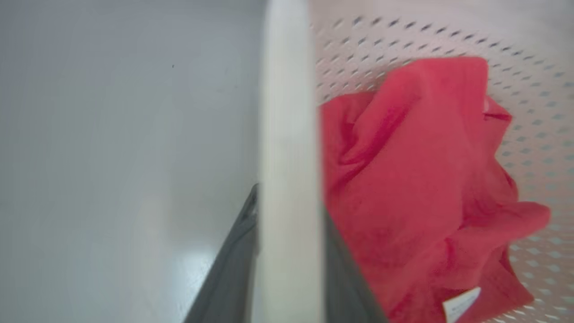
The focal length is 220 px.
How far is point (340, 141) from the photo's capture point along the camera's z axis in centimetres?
14.9

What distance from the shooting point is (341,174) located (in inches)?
5.60

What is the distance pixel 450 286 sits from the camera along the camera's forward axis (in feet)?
0.441

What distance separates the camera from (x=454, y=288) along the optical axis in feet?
0.438

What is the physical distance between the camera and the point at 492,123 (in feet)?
0.533

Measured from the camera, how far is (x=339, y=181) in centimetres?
14.1
